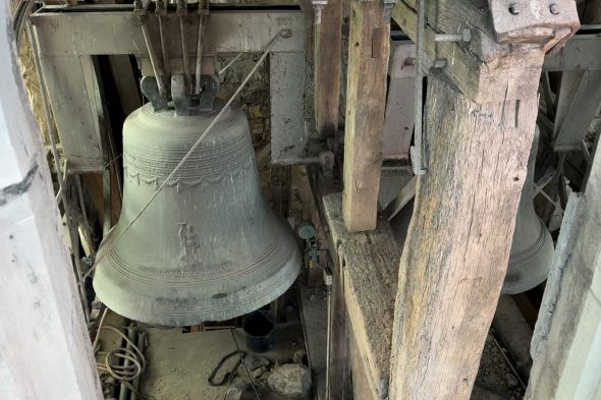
The large bronze bell located at <194, 224> measures 3.3 feet across.
The decorative relief figure on bell located at <188, 245> measures 0.3 feet across.
The wooden support block located at <368, 289> measures 0.8 feet across.
